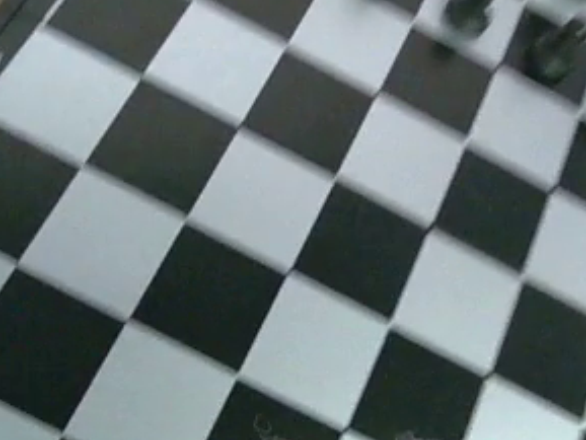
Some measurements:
How far does the camera sit from the surface at x=552, y=120?
=> Approximately 0.255 metres.
Checking: how far is the surface at x=347, y=187 from my camera right now?
=> Approximately 0.232 metres.
what is distance between the surface at x=232, y=25 and the surface at x=564, y=136
=> Approximately 0.112 metres.
How far away from the viewer does the surface at x=254, y=207 sit?
=> Approximately 0.224 metres.
In this picture, how far from the camera is the surface at x=404, y=82?
=> Approximately 0.248 metres.
How far apart are the surface at x=254, y=207 and the surface at x=404, y=82 in real space, point to point?
=> Approximately 0.065 metres.
0.4 metres — is the surface at x=564, y=136 closer than that to the camera?
=> Yep.
Compute the depth of the surface at x=232, y=25 in camera coordinates.
=> Approximately 0.243 metres.
